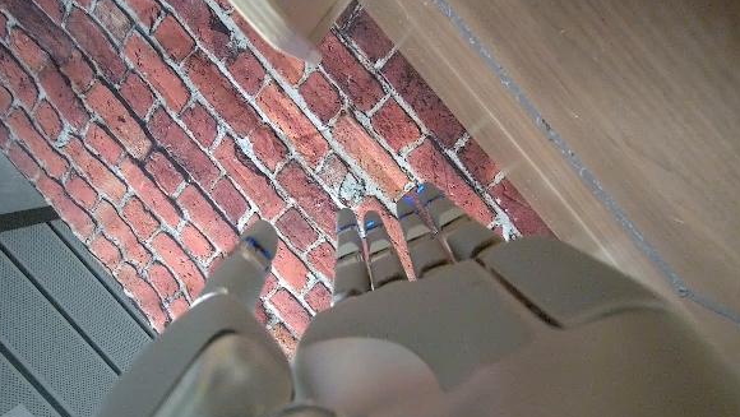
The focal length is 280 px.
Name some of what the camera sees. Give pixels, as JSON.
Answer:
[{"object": "box", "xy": [283, 7]}]

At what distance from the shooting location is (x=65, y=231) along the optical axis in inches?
51.05

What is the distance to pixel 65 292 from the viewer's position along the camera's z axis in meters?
1.175

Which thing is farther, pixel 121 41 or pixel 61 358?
pixel 61 358

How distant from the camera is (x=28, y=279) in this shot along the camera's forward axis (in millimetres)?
1103

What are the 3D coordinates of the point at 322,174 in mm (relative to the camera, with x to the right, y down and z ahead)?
(-97, -63, 557)

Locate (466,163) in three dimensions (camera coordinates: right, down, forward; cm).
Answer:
(17.2, -7.4, 52.9)

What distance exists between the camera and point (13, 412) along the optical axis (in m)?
0.874

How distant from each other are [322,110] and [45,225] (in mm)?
1647

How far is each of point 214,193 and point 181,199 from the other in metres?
0.085

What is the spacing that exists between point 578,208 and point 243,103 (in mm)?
577

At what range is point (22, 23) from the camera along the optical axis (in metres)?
0.593

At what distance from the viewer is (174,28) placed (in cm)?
55.8

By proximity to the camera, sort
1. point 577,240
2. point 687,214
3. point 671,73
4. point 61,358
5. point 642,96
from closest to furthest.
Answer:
point 671,73 < point 642,96 < point 687,214 < point 577,240 < point 61,358

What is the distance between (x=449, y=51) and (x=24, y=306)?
1.736 metres

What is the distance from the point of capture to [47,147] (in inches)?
24.63

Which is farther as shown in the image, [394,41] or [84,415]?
[84,415]

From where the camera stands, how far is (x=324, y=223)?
1.899 ft
